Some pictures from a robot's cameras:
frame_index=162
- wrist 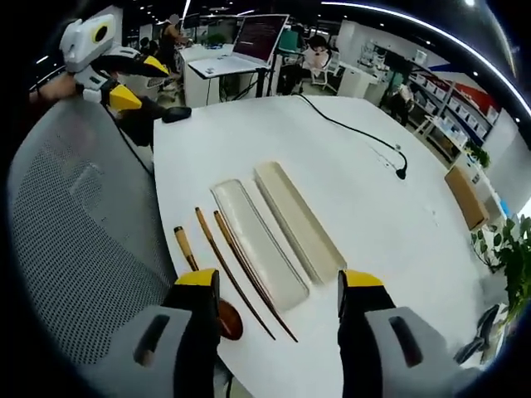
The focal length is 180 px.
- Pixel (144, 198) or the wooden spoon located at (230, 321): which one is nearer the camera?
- the wooden spoon located at (230, 321)
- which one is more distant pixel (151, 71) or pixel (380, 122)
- pixel (380, 122)
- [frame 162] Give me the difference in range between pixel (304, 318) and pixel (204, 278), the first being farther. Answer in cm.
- 10.6 cm
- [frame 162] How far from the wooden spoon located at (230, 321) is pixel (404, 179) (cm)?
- 56.8 cm
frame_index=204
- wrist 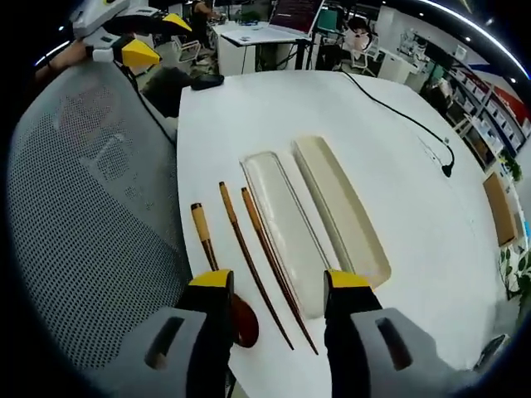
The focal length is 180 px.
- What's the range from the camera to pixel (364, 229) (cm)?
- 20.6 cm
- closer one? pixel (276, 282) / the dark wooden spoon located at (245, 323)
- the dark wooden spoon located at (245, 323)
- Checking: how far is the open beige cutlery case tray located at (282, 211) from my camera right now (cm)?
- 22.6 cm
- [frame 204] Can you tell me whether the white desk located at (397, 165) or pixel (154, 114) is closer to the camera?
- pixel (154, 114)
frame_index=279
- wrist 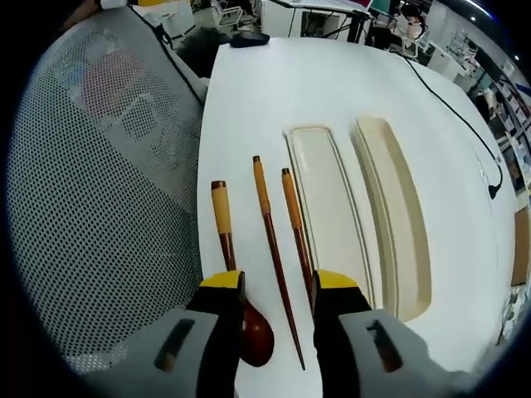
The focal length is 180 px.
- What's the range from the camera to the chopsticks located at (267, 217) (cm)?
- 16.3 cm
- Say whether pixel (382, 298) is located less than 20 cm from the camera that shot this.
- yes
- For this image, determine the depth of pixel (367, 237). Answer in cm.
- 15.4 cm
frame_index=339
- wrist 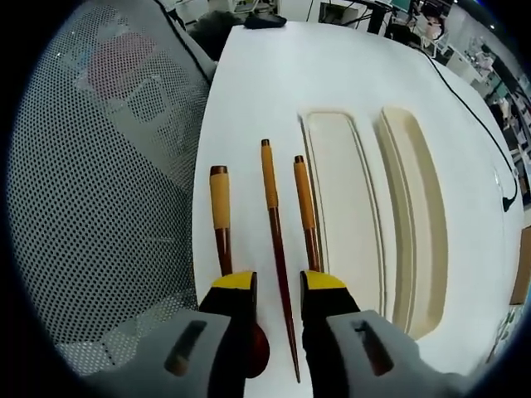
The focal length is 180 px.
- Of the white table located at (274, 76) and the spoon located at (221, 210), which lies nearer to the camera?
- the spoon
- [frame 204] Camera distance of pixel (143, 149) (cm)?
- 20.9 cm
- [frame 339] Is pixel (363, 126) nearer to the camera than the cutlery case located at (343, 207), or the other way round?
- the cutlery case located at (343, 207)
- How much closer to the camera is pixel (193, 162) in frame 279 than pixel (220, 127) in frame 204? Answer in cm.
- 9.7 cm
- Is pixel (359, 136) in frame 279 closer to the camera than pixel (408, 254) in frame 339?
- no
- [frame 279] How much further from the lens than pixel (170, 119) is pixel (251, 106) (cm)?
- 4.0 cm
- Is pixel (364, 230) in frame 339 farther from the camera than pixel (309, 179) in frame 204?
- no
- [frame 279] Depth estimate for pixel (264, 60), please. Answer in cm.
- 27.6 cm
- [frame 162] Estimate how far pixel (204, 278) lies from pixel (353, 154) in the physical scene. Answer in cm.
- 48.2 cm
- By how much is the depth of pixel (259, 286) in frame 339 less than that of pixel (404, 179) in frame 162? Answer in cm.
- 31.7 cm
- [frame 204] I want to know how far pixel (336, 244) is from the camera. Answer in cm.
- 20.4 cm
